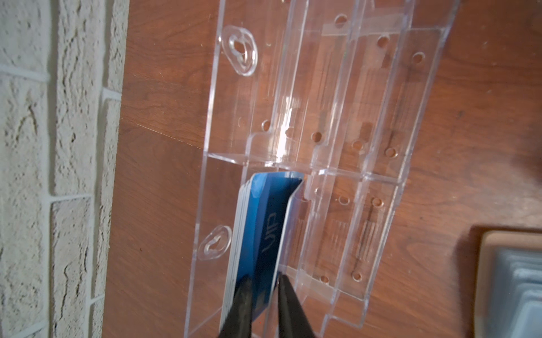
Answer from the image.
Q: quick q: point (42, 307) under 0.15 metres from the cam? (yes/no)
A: no
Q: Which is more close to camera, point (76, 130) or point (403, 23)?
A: Going with point (403, 23).
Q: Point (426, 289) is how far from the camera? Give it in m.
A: I'd estimate 0.145 metres.
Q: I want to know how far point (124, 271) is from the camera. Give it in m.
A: I'd say 0.327 metres.
